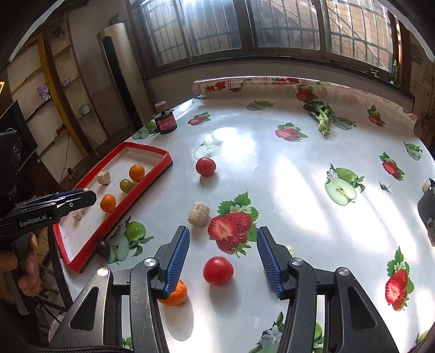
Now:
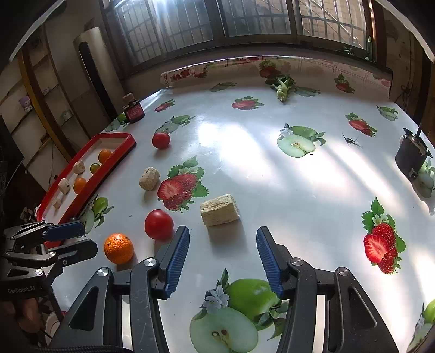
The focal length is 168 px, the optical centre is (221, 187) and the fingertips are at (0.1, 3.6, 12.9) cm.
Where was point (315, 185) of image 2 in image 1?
[356, 236]
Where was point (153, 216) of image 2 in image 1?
[214, 264]
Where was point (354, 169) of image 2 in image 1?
[386, 219]
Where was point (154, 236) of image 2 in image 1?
[213, 283]
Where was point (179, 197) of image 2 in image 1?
[234, 239]
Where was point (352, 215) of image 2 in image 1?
[380, 263]
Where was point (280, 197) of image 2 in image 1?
[329, 247]
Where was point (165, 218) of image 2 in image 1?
[227, 266]
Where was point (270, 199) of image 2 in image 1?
[320, 249]
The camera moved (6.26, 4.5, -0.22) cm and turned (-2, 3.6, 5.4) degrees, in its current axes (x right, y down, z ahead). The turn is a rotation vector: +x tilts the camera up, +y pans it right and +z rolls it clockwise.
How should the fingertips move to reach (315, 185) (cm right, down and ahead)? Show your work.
In image 1: (356, 236)
Lens distortion: too large to triangulate
Estimated depth ≈ 18.1 cm
Right of the camera ≈ 11.4 cm
Down from the camera ≈ -0.2 cm
Offset = (right, down, depth) − fingertips = (11.4, -0.2, 18.1) − (0.1, 3.6, 12.9) = (11.3, -3.8, 5.2) cm
Between the fingers? no
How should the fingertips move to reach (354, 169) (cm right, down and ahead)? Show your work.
In image 1: (386, 219)
Lens distortion: too large to triangulate
Estimated depth ≈ 18.1 cm
Right of the camera ≈ 18.8 cm
Down from the camera ≈ -2.4 cm
Offset = (right, down, depth) − fingertips = (18.8, -2.4, 18.1) − (0.1, 3.6, 12.9) = (18.7, -6.0, 5.2) cm
Between the fingers? no
